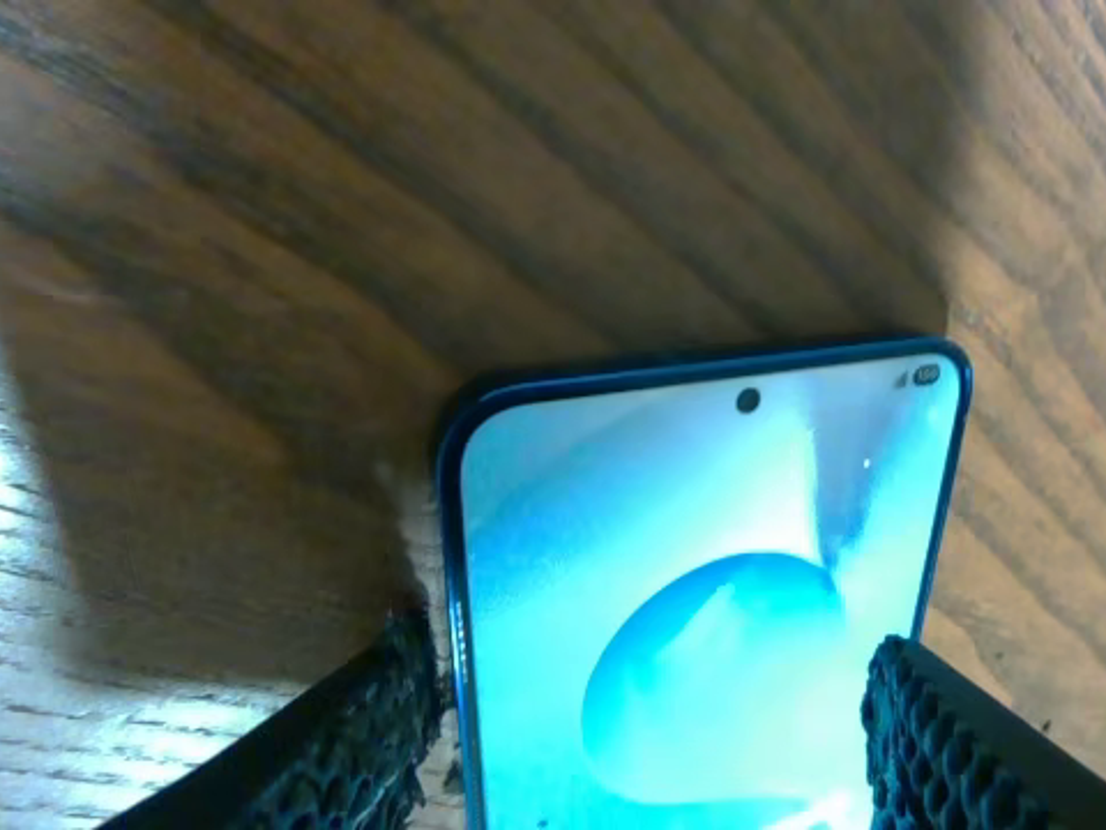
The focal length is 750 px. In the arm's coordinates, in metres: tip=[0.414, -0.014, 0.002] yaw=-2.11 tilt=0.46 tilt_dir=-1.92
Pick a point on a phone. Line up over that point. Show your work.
Phone: pixel (692, 506)
Where the gripper would land: (614, 642)
Error right in the picture ≈ 0.011 m
Error up in the picture ≈ 0.019 m
Picture right, in the arm's axes = (cos(yaw), sin(yaw)) = (cos(-2.11), sin(-2.11)) = (-0.513, -0.858)
Picture up, in the arm's axes = (-sin(yaw), cos(yaw)) = (0.858, -0.513)
Move = error right × picture right + error up × picture up = 0.011 × (-0.513, -0.858) + 0.019 × (0.858, -0.513) = (0.011, -0.019) m
Target = tip + move = (0.414, -0.014) + (0.011, -0.019) = (0.425, -0.033) m
Length of the move = √(0.011² + (-0.019)²) = 0.022 m
Lined up before moving (within 0.02 m)? 0.022 ≥ 0.02, so no
